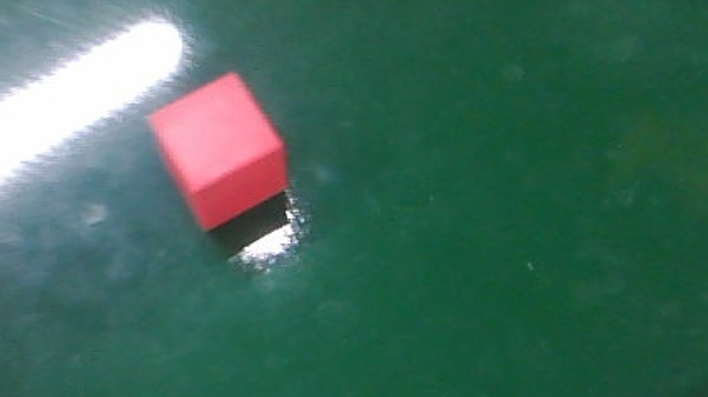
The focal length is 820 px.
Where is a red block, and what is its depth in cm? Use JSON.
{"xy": [221, 145], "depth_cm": 28.5}
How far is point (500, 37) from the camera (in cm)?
33.2
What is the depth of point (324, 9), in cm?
33.9
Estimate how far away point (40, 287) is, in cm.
30.8
